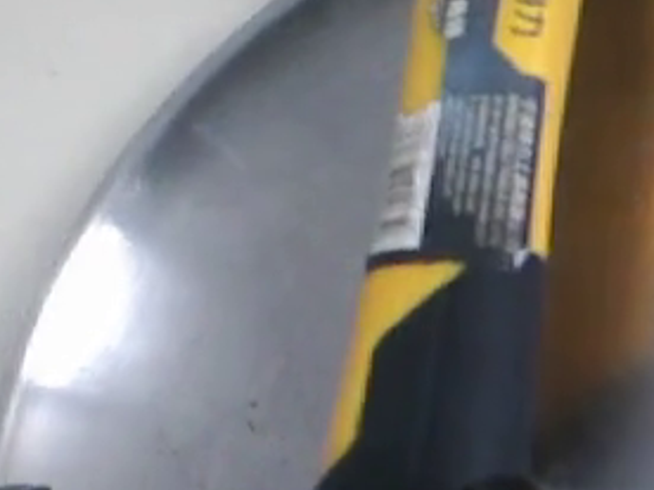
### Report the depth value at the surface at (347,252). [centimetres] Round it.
Somewhere near 21 centimetres.

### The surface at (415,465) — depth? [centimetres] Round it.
The depth is 15 centimetres.

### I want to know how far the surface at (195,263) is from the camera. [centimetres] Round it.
I'd say 22 centimetres.

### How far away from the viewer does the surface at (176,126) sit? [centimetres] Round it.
Depth: 23 centimetres.

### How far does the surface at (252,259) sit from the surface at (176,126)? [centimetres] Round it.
Best guess: 3 centimetres.

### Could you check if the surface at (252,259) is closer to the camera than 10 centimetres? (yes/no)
No.

